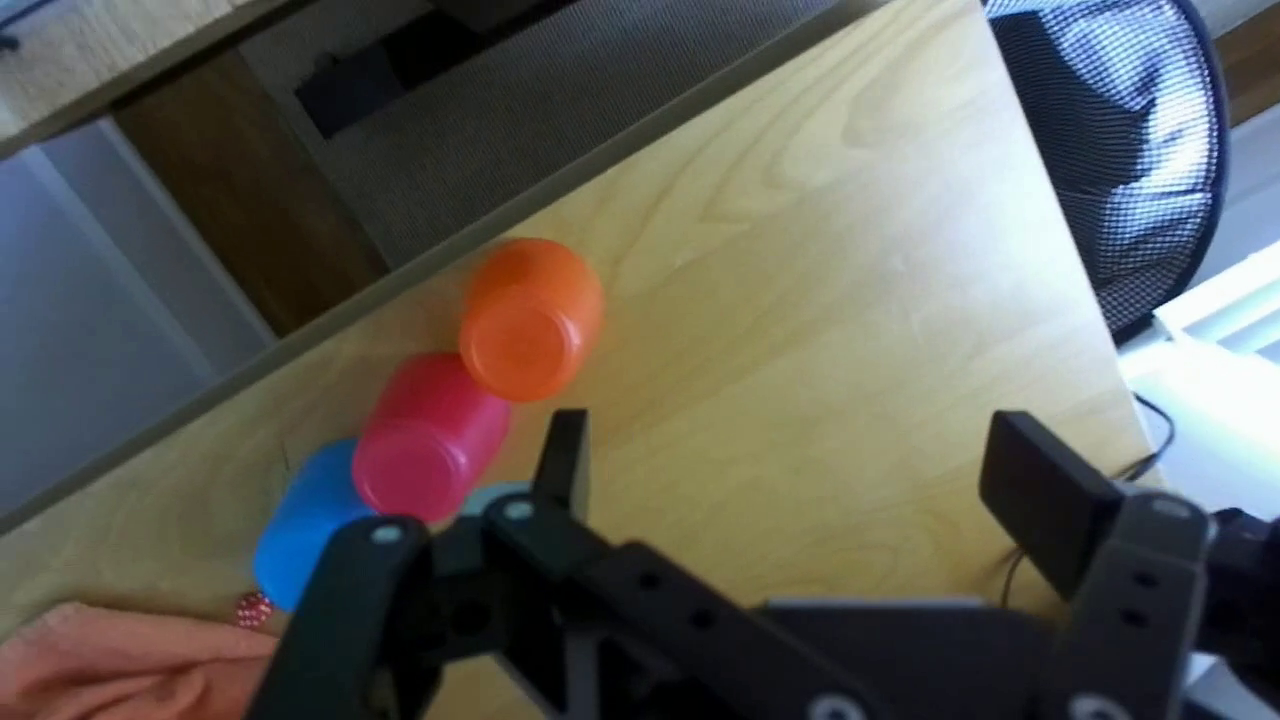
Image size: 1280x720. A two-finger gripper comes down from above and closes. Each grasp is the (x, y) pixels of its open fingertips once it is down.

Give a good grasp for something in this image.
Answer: [[447, 286], [606, 348]]

